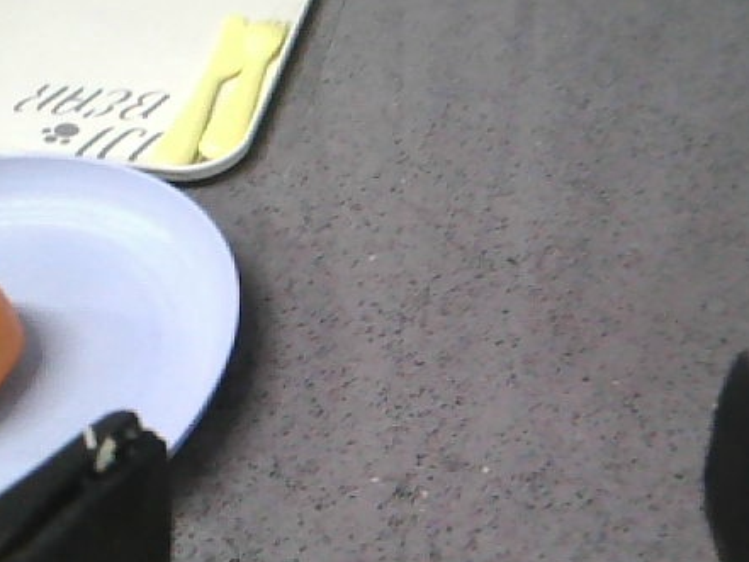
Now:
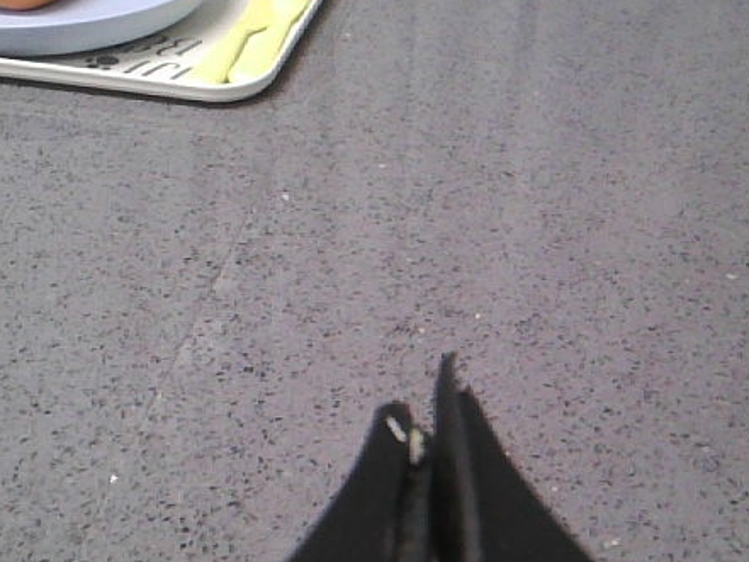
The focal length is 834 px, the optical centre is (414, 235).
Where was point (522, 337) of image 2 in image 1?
[535, 496]
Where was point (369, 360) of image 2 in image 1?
[367, 541]
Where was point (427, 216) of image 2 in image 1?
[424, 327]
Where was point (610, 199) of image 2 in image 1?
[625, 288]
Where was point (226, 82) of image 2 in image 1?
[197, 158]
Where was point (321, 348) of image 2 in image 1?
[314, 528]
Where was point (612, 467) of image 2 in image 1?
out of view
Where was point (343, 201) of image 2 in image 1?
[332, 312]
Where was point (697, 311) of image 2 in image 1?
hidden
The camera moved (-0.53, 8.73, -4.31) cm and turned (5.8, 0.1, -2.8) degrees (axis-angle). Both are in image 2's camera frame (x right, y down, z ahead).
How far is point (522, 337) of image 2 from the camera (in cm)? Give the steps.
Same point in image 1: (535, 496)
Lens distortion: small
Without the rotation = (535, 496) rotated by (-5.8, -0.1, 2.8) degrees = (523, 598)
Disparity in y = 598 − 337 = 261 px
Pixels from centre = 598 − 235 = 363 px
Depth = (focal length × move down − pixels from centre × move ahead) / disparity = (834 × 8.73 − 363 × (-4.31)) / 261 = (7280.82 − (-1564.53)) / 261 = 8845.35 / 261 = 33.9 cm
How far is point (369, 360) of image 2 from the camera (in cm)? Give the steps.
Same point in image 1: (367, 541)
Lens distortion: small
Without the rotation = (367, 541) rotated by (-5.8, -0.1, 2.8) degrees = (346, 638)
Disparity in y = 638 − 360 = 278 px
Pixels from centre = 638 − 235 = 403 px
Depth = (focal length × move down − pixels from centre × move ahead) / disparity = (834 × 8.73 − 403 × (-4.31)) / 278 = (7280.82 − (-1736.93)) / 278 = 9017.75 / 278 = 32.4 cm
